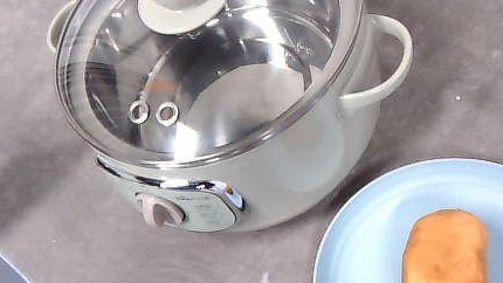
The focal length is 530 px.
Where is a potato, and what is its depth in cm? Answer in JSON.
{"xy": [443, 280], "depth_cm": 34.6}
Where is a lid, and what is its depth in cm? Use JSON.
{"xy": [197, 18], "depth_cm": 35.8}
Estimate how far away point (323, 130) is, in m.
0.362
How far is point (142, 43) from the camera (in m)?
0.465
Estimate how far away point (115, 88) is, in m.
0.448
